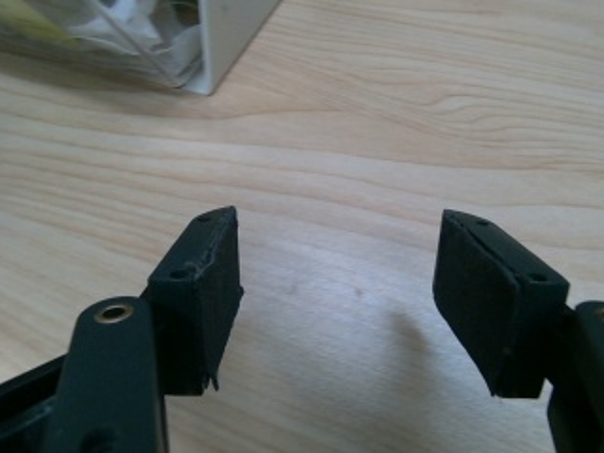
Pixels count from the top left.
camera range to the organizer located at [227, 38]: 16.3 centimeters
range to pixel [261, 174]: 14.5 centimeters
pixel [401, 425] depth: 10.2 centimeters
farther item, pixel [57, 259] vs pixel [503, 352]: pixel [57, 259]
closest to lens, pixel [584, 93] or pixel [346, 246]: pixel [346, 246]
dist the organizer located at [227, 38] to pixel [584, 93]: 14.9 centimeters
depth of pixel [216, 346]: 7.7 centimeters
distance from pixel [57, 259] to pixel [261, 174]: 7.0 centimeters
